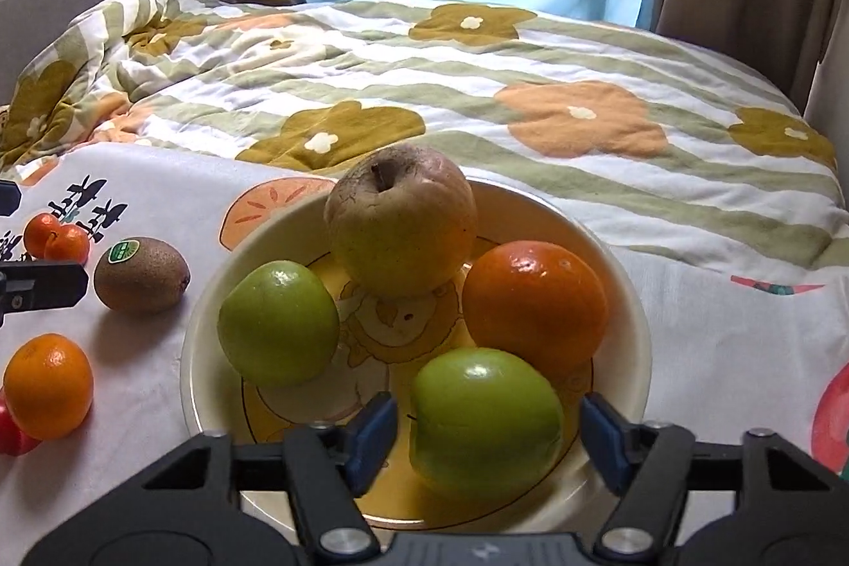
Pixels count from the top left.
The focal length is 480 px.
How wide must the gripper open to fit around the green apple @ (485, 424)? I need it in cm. That'd be about 4 centimeters.
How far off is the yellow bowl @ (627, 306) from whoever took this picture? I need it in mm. Somewhere near 201 millimeters.
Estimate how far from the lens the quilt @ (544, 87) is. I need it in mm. The depth is 794 millimeters.
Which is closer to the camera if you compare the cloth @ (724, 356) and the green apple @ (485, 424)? That would be the green apple.
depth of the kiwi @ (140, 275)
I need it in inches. 8 inches from the camera.
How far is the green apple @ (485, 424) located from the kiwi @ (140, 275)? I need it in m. Best guess: 0.21 meters.
